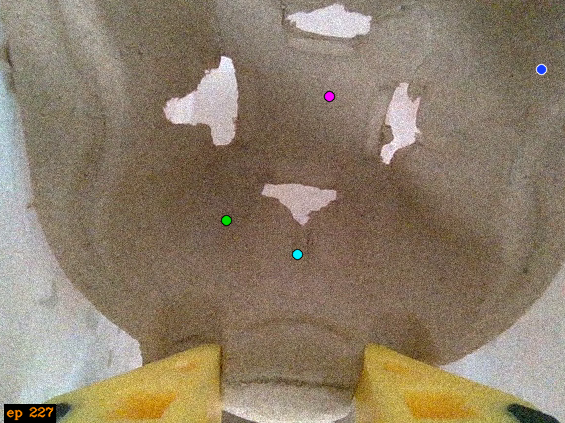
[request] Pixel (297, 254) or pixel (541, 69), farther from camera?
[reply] pixel (297, 254)
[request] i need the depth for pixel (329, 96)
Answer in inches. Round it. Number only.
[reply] 4
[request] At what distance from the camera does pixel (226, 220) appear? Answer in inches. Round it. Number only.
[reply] 4
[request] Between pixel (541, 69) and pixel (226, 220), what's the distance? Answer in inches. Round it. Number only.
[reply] 3
